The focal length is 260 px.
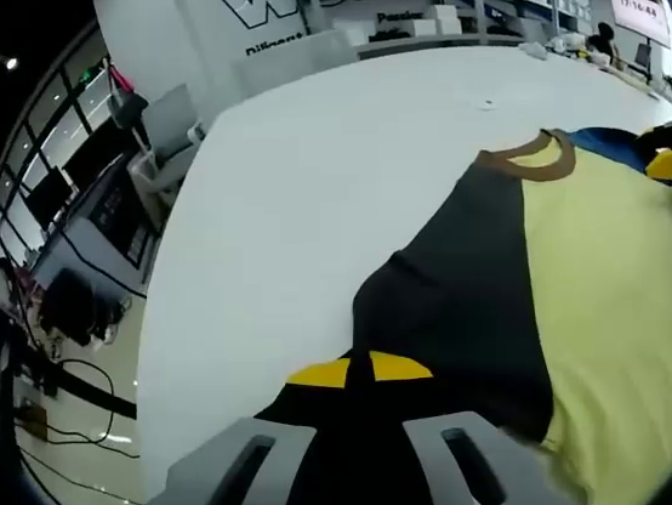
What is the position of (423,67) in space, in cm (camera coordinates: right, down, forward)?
(21.0, -44.8, 48.1)

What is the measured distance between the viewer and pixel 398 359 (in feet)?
0.316

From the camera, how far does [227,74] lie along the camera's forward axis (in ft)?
5.628

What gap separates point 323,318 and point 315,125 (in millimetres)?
304

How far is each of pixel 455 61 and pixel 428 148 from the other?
1.750 ft

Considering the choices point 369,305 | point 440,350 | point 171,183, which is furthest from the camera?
point 171,183

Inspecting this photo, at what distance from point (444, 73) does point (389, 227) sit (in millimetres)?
473

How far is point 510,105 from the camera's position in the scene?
26.9 cm

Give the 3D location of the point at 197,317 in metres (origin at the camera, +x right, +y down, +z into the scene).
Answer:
(-0.111, 0.053, 0.181)

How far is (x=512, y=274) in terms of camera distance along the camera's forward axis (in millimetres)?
127

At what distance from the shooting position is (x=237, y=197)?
277mm

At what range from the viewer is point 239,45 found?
1.579 m

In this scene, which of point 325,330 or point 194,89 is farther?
point 194,89

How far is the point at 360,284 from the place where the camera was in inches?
6.33

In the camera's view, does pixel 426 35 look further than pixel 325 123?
Yes

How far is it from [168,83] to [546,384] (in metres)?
2.437

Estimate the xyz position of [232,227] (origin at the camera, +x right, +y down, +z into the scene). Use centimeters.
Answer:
(-10.3, -2.4, 24.1)

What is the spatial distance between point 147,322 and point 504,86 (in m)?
0.626

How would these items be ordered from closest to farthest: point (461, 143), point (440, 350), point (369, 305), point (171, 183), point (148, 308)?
point (440, 350)
point (369, 305)
point (148, 308)
point (461, 143)
point (171, 183)

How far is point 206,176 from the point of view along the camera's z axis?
35.2 cm

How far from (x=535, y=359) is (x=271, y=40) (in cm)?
254.4

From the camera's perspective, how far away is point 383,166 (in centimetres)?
23.4

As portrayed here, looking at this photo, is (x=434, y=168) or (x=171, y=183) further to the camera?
(x=171, y=183)
